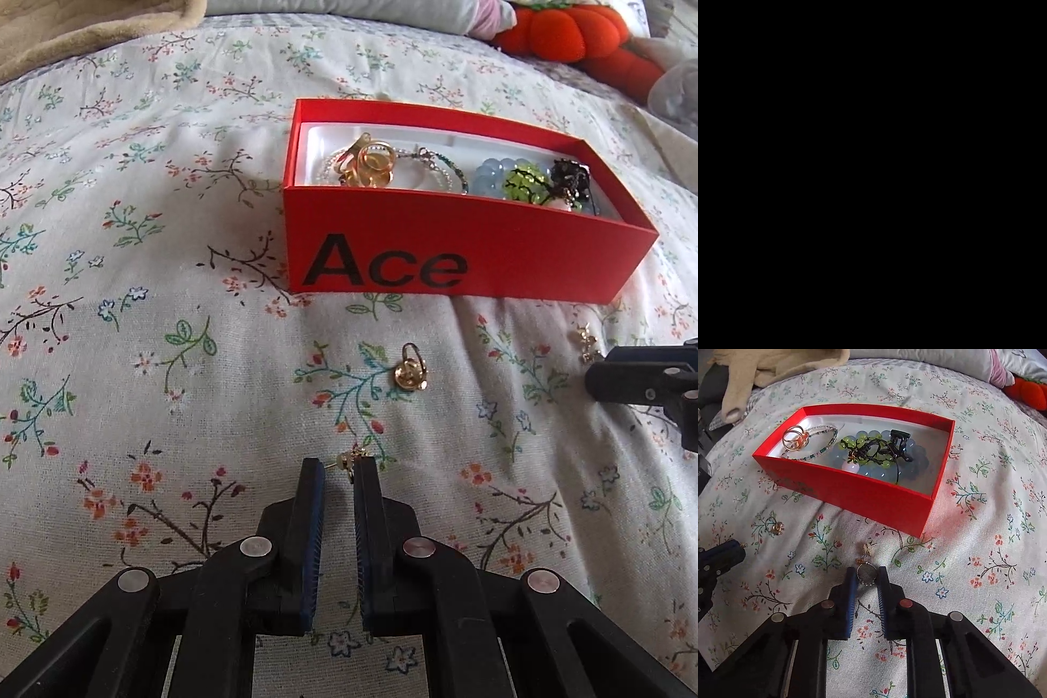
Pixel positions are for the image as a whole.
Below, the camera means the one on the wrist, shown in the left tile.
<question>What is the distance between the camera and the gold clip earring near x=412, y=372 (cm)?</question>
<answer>16</answer>
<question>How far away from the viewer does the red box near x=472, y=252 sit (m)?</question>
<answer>0.16</answer>
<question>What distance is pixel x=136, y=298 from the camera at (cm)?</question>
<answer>15</answer>
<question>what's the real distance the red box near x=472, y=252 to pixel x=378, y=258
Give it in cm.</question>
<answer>4</answer>
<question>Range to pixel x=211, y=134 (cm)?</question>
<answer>25</answer>
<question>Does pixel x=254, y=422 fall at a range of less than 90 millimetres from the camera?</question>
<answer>nope</answer>
